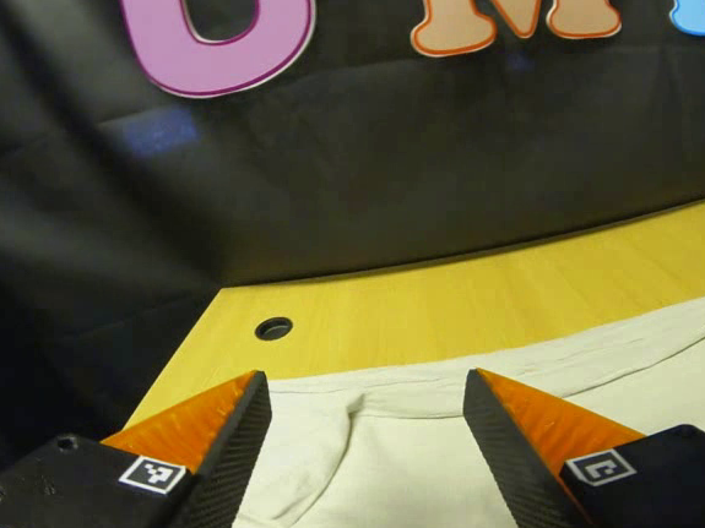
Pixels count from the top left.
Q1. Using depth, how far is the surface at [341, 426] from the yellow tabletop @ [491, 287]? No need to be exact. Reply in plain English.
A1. Roughly 278 millimeters.

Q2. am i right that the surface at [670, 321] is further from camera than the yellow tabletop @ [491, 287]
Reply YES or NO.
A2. NO

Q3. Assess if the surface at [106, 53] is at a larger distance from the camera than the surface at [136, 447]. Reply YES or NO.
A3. YES

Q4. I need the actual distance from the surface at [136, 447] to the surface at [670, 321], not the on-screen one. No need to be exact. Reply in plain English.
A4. The distance is about 443 millimeters.

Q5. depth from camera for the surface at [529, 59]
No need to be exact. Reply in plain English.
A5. It's about 405 millimeters away.

